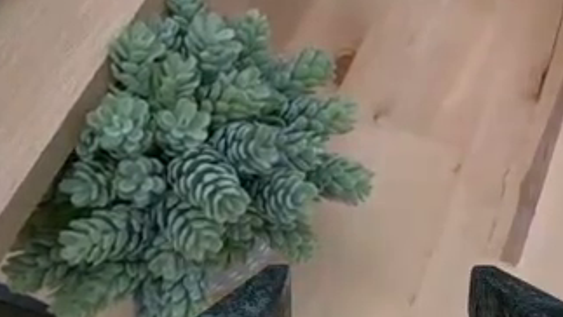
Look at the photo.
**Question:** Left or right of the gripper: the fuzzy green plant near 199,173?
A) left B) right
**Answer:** A

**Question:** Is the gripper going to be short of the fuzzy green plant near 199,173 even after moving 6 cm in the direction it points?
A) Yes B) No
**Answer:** A

